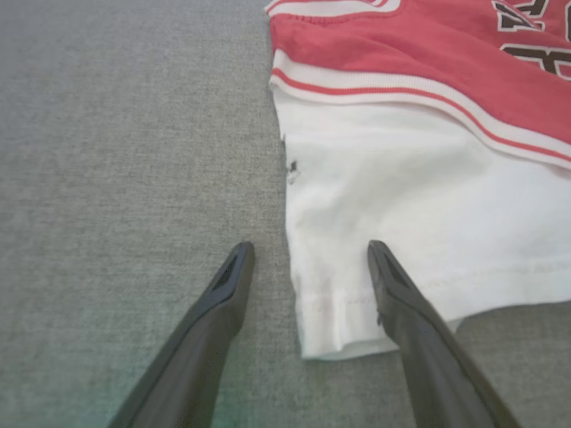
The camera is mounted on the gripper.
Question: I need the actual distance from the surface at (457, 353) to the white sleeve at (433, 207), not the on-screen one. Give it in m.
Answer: 0.06

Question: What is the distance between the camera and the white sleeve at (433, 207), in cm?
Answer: 11

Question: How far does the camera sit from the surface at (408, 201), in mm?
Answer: 111

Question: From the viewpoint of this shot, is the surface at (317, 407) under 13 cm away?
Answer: yes

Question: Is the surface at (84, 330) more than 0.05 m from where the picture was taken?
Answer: yes

